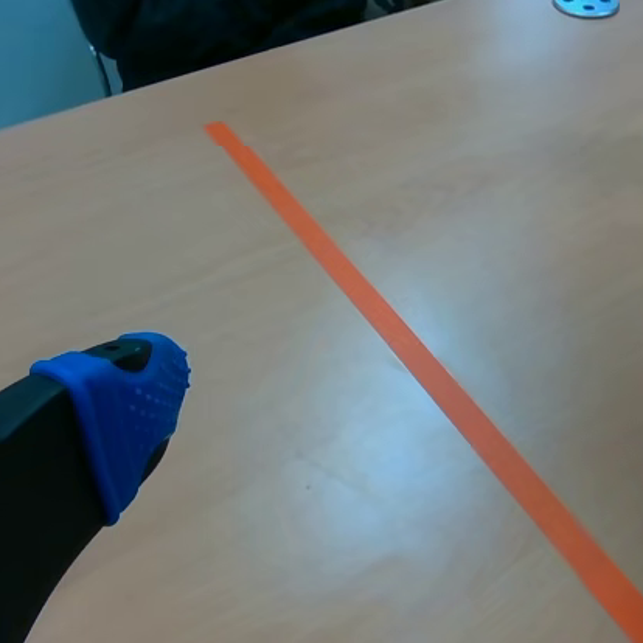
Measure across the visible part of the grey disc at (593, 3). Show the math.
Physical size ≈ 7.1 cm
Edge pixels: (553, 3), (618, 3)
Size in pixels = 618 - 553 = 65 px
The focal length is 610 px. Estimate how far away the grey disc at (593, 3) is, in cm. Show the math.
Distance = focal length × physical size / size in pixels = 610 × 7.1 / 65 = 66.6 cm
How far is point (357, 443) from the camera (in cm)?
34.8
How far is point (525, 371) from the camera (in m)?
0.376
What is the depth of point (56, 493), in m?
0.083
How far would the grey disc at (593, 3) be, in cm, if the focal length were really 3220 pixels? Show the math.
Distance = focal length × physical size / size in pixels = 3220 × 7.1 / 65 = 351.7 cm
